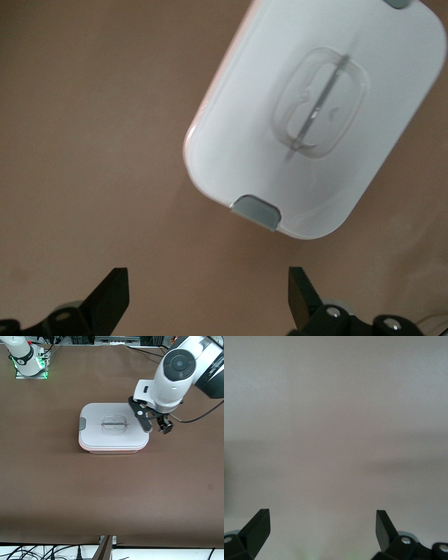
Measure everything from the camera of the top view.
With the gripper as reference, the grey clip located at column 256, row 211 sits to the right.
Projected onto the approach axis, the distance from the fingertips to the grey clip located at column 256, row 211 comes to 16.5 centimetres.
